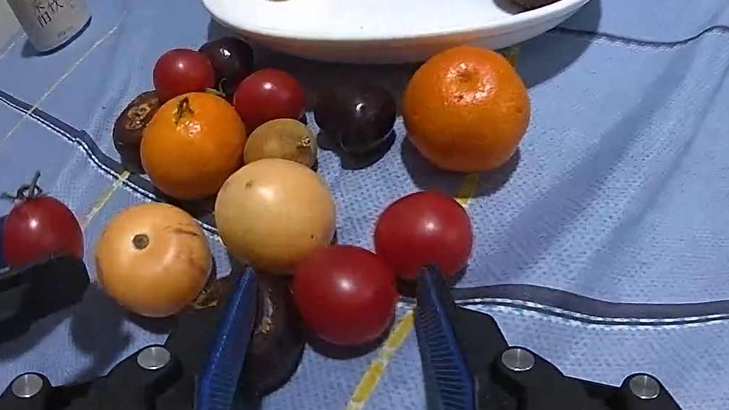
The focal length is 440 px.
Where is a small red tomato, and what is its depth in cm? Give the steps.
Position in the image: (421, 230)
Edges: (374, 237), (472, 231)
Apparent size = √((472 - 374)² + (237 - 231)²) = 98 px
True size ≈ 3.0 cm
Depth = focal length · true size / apparent size = 440 · 3.0 / 98 = 13.5 cm
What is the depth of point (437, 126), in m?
0.148
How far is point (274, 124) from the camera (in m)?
0.174
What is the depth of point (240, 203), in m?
0.140
